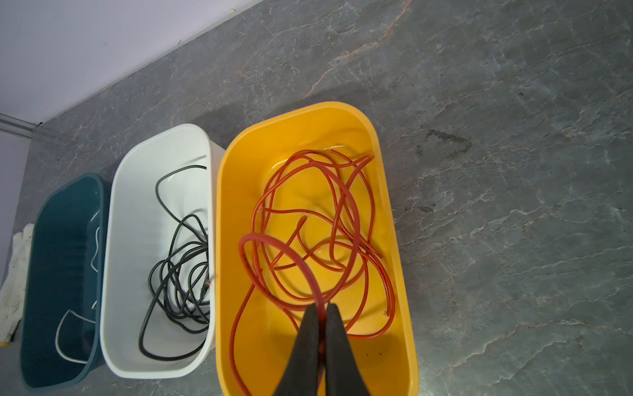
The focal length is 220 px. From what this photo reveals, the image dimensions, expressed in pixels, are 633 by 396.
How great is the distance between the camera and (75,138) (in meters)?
0.477

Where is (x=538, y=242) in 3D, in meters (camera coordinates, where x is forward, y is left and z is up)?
(0.185, -0.182, -0.041)

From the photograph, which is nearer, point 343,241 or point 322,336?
point 322,336

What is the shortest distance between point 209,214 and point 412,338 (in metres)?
0.200

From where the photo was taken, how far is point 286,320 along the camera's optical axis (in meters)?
0.239

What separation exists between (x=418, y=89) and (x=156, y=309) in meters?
0.411

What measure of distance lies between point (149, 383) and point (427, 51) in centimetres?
51.5

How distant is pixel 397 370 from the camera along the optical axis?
0.584 feet

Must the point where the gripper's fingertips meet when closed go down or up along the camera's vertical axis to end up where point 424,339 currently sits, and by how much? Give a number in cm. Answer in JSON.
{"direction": "down", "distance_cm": 7.5}

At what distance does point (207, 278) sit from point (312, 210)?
6.16 inches

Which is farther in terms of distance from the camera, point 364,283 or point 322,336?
point 364,283

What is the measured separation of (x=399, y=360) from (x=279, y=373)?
117 mm

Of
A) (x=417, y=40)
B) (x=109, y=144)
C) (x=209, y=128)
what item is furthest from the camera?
(x=109, y=144)

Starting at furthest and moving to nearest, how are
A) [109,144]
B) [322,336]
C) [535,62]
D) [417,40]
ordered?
[109,144] → [417,40] → [535,62] → [322,336]

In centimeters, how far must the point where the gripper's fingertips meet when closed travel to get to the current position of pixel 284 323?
17.1

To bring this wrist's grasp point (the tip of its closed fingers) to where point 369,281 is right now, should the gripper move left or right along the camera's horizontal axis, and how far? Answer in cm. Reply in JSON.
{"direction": "right", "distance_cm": 5.0}

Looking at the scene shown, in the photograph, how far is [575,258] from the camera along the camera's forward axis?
0.175 m

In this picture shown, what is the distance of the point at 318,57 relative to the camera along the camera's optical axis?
0.971 feet

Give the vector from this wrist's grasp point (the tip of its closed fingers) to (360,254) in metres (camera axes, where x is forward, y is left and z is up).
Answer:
(0.128, -0.042, -0.010)

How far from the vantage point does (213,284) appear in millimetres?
206

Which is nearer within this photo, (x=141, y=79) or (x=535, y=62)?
(x=535, y=62)

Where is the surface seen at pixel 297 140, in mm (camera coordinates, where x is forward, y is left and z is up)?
(247, 25, 51)

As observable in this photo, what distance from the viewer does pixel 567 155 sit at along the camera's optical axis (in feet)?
0.620

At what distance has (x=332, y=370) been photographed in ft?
0.201

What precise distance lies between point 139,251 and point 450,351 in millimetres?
370

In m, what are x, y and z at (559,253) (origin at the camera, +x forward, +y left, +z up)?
(0.179, -0.194, -0.049)

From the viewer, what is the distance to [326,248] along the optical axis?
240 mm
